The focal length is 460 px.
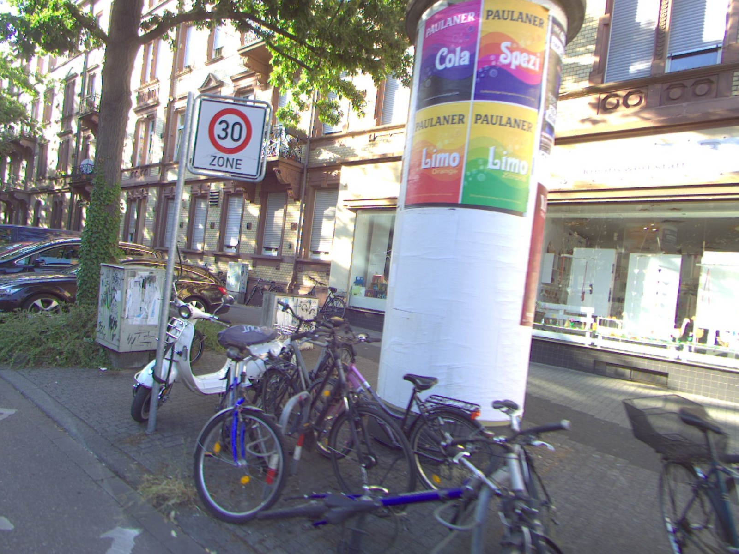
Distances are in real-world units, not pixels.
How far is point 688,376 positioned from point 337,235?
861cm

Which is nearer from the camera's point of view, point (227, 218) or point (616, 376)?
point (616, 376)

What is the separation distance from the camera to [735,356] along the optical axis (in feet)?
26.4

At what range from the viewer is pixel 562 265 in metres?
11.0

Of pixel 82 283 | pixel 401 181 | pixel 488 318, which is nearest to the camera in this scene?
pixel 488 318

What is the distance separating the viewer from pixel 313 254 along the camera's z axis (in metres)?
14.5

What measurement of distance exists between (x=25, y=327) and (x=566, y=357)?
361 inches

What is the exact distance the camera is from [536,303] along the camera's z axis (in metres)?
4.08

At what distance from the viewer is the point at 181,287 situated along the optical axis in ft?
31.7

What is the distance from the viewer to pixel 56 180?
2829 cm

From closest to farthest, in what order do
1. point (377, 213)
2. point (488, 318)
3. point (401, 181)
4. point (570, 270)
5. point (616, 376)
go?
point (488, 318), point (401, 181), point (616, 376), point (570, 270), point (377, 213)

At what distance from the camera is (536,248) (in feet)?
13.4

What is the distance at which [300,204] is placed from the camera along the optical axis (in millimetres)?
14394

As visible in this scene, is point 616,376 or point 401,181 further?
point 616,376

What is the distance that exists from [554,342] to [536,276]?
5.86 m

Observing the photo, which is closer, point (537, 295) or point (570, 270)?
point (537, 295)

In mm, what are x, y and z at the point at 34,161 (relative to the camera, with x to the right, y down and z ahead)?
(-23864, -7898, 31450)

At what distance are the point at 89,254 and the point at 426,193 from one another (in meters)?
5.47

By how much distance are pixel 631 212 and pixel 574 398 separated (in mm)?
5137

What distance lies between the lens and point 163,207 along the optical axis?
1998cm

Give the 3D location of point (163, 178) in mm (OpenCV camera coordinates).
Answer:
(-9239, -4241, 20051)

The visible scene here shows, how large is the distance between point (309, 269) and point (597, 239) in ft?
28.9

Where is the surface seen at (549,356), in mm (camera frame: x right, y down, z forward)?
(3596, 1533, 9325)
